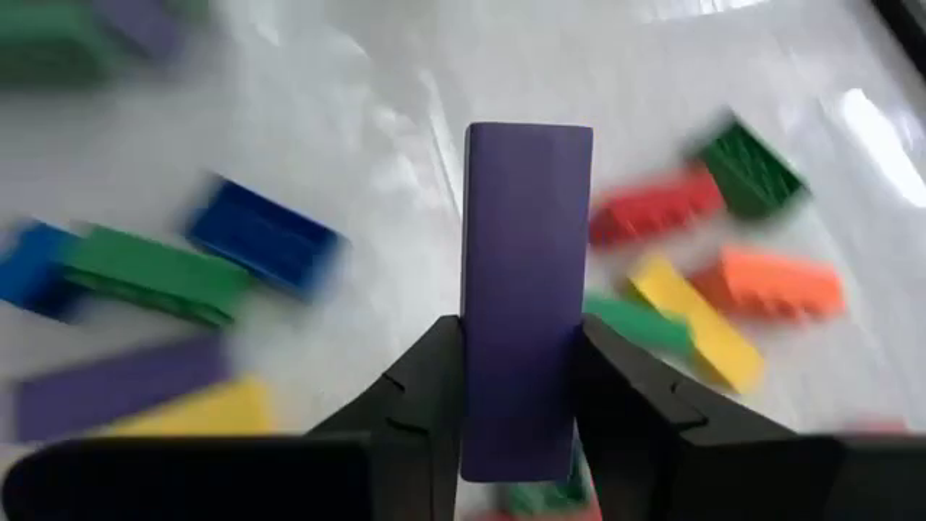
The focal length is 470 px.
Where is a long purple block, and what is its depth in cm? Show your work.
Position in the image: (528, 159)
Endpoints: (515, 481), (530, 125)
Apparent size = sqrt((530 - 515)**2 + (481 - 125)**2) = 356 px
True size ~ 7.4 cm
Depth = focal length * true size / apparent size = 470 * 7.4 / 356 = 9.8 cm
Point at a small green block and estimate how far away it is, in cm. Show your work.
Position in the image: (757, 183)
Endpoints: (713, 141), (776, 209)
Apparent size = sqrt((776 - 713)**2 + (209 - 141)**2) = 93 px
True size ~ 5.1 cm
Depth = focal length * true size / apparent size = 470 * 5.1 / 93 = 25.8 cm
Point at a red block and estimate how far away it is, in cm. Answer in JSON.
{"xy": [651, 210], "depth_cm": 23.2}
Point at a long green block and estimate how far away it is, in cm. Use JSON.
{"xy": [175, 281], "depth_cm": 18.2}
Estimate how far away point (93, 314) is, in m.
0.20
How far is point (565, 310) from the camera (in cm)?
9.6
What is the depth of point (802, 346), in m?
0.26
